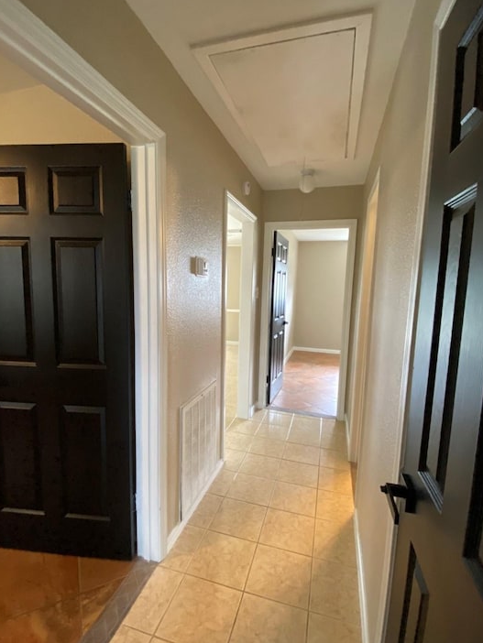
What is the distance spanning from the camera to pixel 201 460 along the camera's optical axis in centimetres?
211

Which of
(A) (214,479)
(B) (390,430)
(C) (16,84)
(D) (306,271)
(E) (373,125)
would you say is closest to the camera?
(B) (390,430)

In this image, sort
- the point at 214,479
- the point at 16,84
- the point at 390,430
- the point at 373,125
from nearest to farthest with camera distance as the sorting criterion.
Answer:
the point at 390,430 → the point at 16,84 → the point at 373,125 → the point at 214,479

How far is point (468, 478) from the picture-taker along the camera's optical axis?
0.49 metres

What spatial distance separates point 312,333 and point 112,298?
587 centimetres

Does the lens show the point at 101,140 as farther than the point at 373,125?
No

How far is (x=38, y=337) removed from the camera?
1.50 meters

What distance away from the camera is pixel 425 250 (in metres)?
0.80

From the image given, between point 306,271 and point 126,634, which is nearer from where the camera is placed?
point 126,634

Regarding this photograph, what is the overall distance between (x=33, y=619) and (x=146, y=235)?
1769 millimetres

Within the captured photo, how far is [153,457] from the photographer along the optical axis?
61.9 inches

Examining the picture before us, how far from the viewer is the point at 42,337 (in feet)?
4.92

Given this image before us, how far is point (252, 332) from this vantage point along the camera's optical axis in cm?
334

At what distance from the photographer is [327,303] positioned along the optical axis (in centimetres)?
670

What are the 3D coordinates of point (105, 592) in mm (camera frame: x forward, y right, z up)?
(1479, -654, -1306)

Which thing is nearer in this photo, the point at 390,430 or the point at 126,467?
the point at 390,430

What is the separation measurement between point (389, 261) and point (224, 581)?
1.75 metres

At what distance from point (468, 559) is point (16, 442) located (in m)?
1.89

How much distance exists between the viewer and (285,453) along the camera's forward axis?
273 centimetres

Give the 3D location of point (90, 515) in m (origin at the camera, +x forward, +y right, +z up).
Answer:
(1.62, -0.80, -1.02)

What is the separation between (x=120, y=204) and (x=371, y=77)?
4.43ft

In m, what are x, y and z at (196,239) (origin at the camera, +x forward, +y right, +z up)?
(1.85, -0.27, 0.48)

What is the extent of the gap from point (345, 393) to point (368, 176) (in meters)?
2.14
